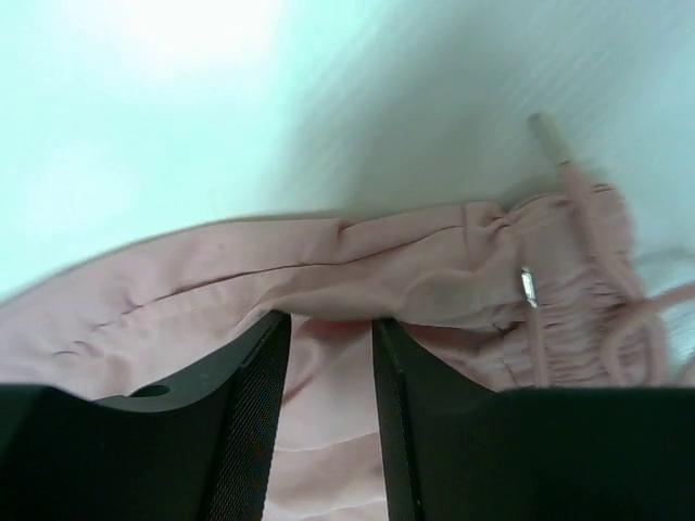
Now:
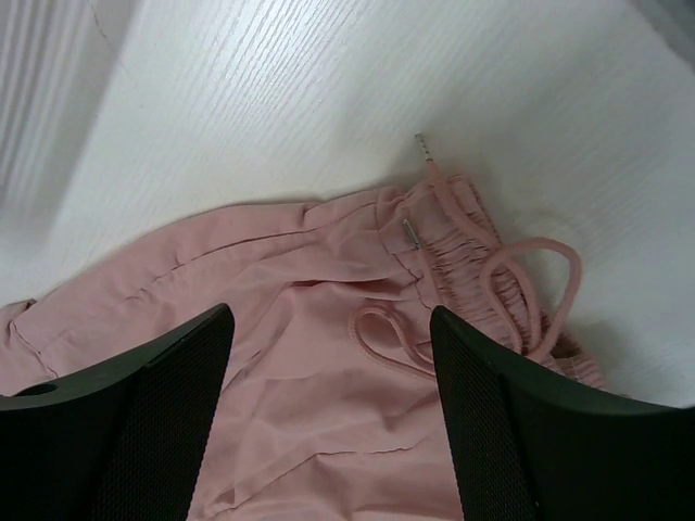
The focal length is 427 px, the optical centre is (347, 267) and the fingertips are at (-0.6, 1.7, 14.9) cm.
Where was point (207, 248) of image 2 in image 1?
[181, 284]
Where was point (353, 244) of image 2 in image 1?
[431, 289]
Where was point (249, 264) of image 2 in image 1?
[251, 307]
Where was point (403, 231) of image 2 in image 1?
[514, 277]
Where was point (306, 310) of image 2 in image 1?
[335, 374]
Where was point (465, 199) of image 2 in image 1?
[617, 230]
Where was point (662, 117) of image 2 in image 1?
out of view
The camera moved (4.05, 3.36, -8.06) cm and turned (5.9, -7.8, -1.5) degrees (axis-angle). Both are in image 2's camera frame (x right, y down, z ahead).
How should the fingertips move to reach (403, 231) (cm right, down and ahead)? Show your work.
Match in image 1: (514, 277)
Lens distortion: small
With the camera's turn undone = (514, 277) rotated by (-5.9, 7.8, 1.5) degrees = (586, 329)
Shift in x = 586 − 403 = 183 px
Pixels from centre = 586 − 347 = 239 px
Depth = (focal length × move right − pixels from centre × move ahead) / shift = (427 × 4.05 − 239 × (-8.06)) / 183 = (1729.35 − (-1926.34)) / 183 = 3655.69 / 183 = 20.0 cm
Right of the camera = (x − centre x) × depth / focal length = (403 − 347) × 20.0 / 427 = 2.6 cm
Down from the camera = (y − centre y) × depth / focal length = (231 − 267) × 20.0 / 427 = -1.7 cm
From the fingertips = (right, down, depth) − fingertips = (2.6, -1.7, 20.0) − (-0.6, 1.7, 14.9) = (3.2, -3.4, 5.1) cm
Is that point where the fingertips would close? no
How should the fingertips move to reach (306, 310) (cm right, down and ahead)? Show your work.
Match in image 1: (335, 374)
Lens distortion: small
With the camera's turn undone = (335, 374) rotated by (-5.9, 7.8, 1.5) degrees = (390, 423)
Shift in y = 423 − 310 = 113 px
Pixels from centre = 423 − 267 = 156 px
Depth = (focal length × move down − pixels from centre × move ahead) / shift = (427 × 3.36 − 156 × (-8.06)) / 113 = (1434.72 − (-1257.36)) / 113 = 2692.08 / 113 = 23.8 cm
Right of the camera = (x − centre x) × depth / focal length = (306 − 347) × 23.8 / 427 = -2.3 cm
Down from the camera = (y − centre y) × depth / focal length = (310 − 267) × 23.8 / 427 = 2.4 cm
From the fingertips = (right, down, depth) − fingertips = (-2.3, 2.4, 23.8) − (-0.6, 1.7, 14.9) = (-1.7, 0.7, 8.9) cm
Is that point where the fingertips would close? no
